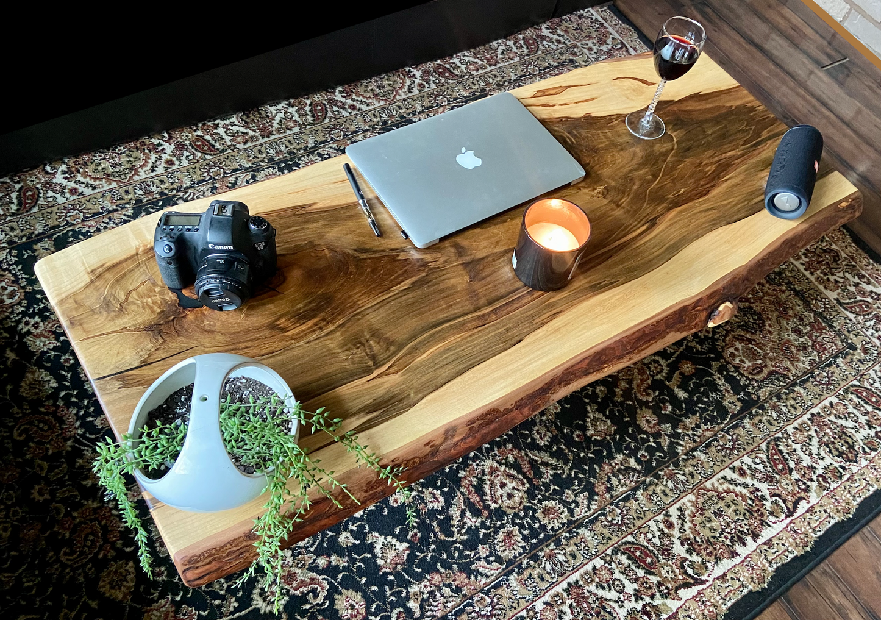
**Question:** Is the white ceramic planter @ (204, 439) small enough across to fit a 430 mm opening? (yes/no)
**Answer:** Yes

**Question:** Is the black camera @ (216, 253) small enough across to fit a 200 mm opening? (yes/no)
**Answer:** Yes

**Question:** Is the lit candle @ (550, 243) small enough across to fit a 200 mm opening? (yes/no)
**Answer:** Yes

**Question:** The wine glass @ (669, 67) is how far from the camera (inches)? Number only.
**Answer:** 47.2

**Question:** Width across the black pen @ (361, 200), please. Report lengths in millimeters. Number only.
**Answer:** 11

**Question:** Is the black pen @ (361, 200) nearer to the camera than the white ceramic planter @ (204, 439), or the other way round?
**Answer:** white ceramic planter

